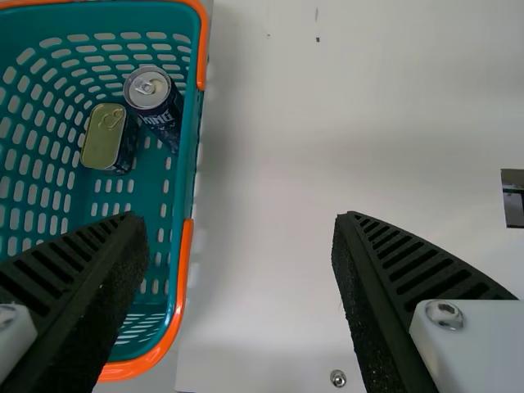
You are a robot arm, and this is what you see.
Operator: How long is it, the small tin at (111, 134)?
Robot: Around 10.1 cm.
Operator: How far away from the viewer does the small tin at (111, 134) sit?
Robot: Around 45.7 cm.
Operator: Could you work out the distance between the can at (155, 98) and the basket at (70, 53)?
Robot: Around 17.1 cm.
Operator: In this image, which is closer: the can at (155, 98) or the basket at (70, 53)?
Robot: The can.
